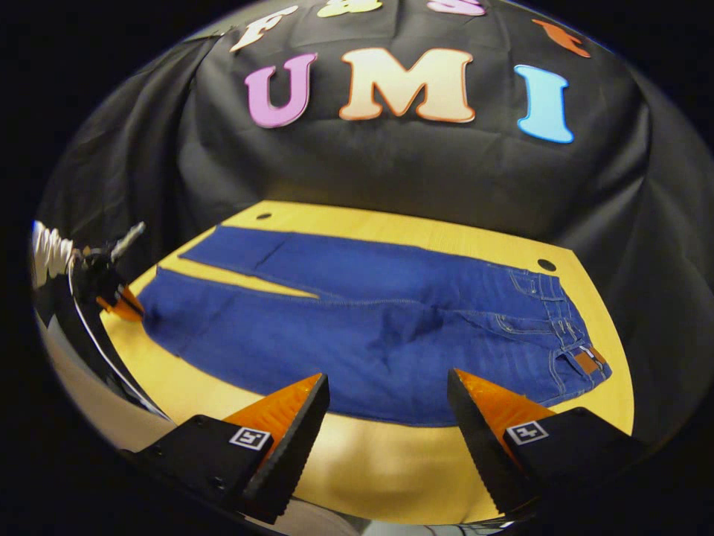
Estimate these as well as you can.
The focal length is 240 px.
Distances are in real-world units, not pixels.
Could you work out the distance between the spot at pixel (311, 345) and the spot at pixel (285, 384)? 3.0 inches.
Find how much deeper the spot at pixel (410, 255) is than the spot at pixel (464, 353) in this image. 8.3 inches.
20 inches — is the spot at pixel (317, 143) closer than that to the camera? (Y/N) N.
Find the distance between the spot at pixel (271, 242) and the spot at pixel (410, 255). 13.3 inches.
how far between the spot at pixel (464, 353) and the spot at pixel (317, 143) 28.1 inches.
